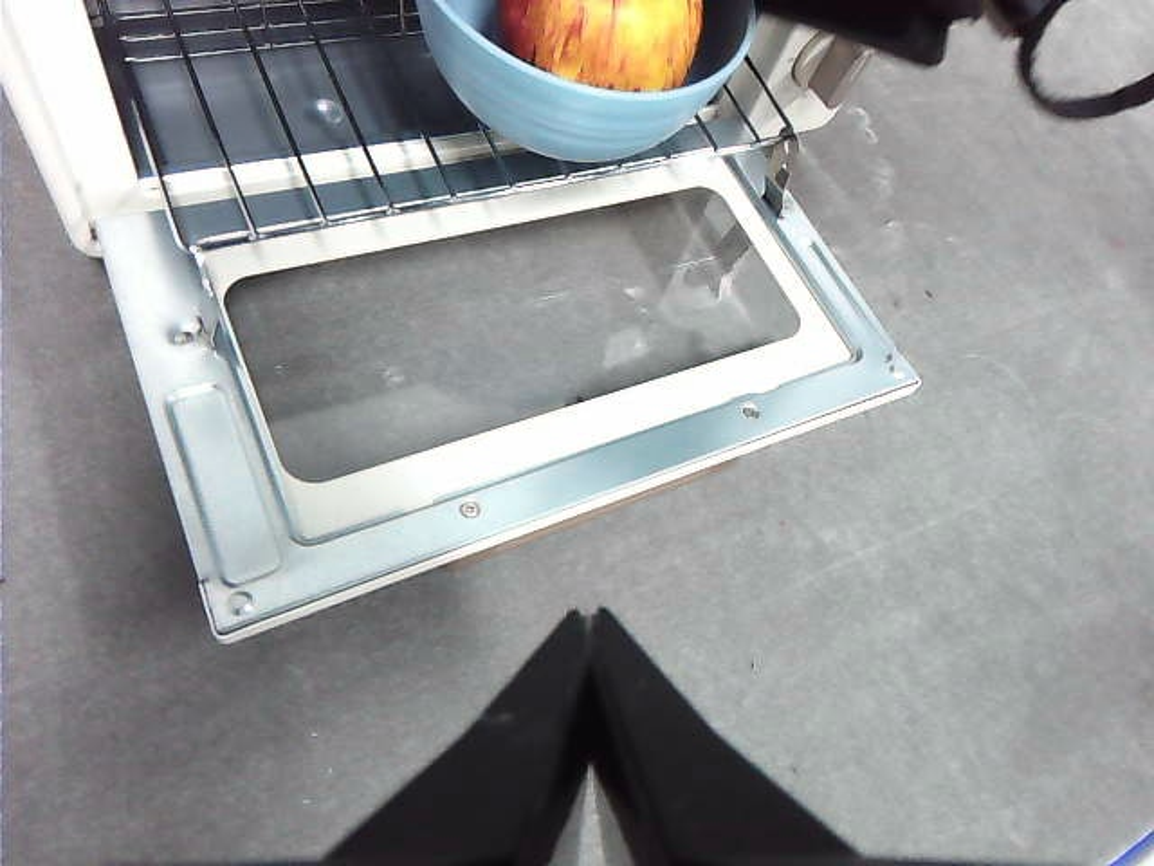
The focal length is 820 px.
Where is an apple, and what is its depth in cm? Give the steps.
Location: (603, 44)
Opposite edges: (505, 45), (696, 45)
Apparent size = 696 - 505 = 191 px
True size: about 6.7 cm
Distance from the camera = focal length * true size / apparent size = 820 * 6.7 / 191 = 28.8 cm
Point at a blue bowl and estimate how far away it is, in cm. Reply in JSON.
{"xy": [559, 118], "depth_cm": 26.9}
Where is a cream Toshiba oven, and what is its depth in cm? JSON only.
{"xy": [422, 341], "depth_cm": 36.0}
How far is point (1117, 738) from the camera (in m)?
0.352
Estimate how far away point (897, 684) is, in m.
0.339
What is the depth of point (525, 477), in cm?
29.3
